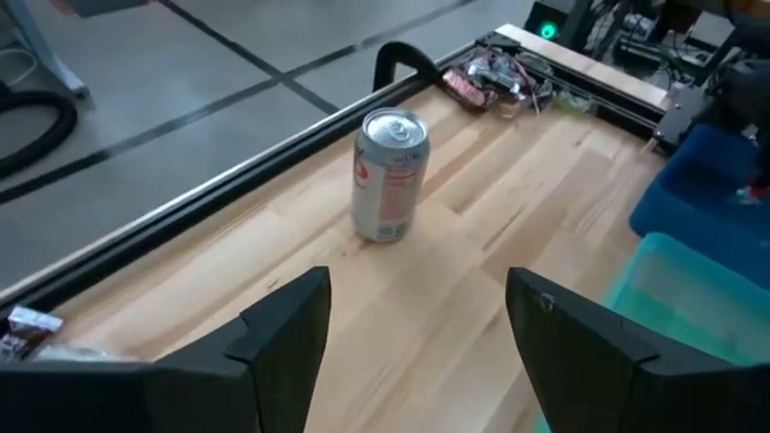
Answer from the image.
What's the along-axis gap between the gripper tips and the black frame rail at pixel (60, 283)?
18.7 cm
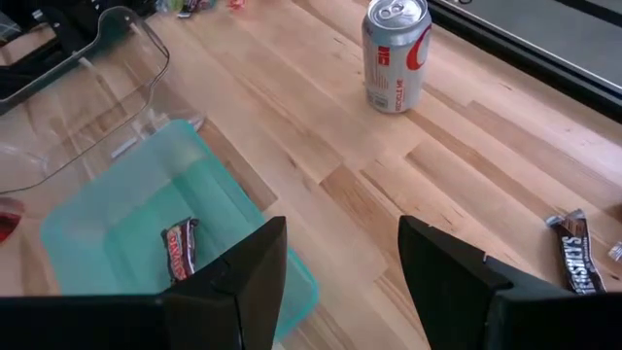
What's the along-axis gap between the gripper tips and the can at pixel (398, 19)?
21.8 cm
